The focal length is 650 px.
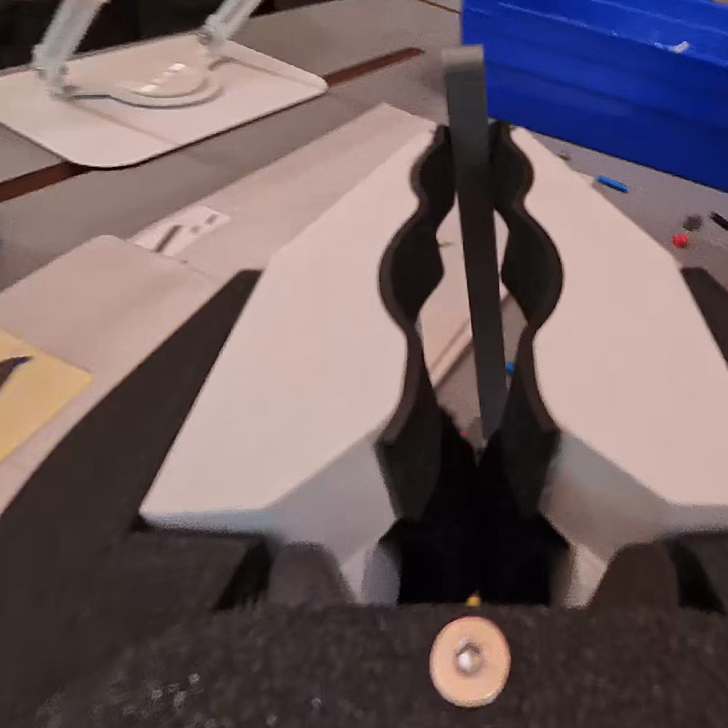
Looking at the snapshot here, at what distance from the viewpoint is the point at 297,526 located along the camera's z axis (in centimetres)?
7.1

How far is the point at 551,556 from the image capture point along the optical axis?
0.25 metres

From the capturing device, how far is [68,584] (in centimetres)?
7.0

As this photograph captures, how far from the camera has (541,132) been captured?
50.7cm

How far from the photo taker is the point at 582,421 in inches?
2.87

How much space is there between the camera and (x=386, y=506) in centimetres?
7.6

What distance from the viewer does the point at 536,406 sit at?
76 mm

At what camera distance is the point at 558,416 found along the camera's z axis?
0.07 meters

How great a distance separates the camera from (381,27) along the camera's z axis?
0.67 m
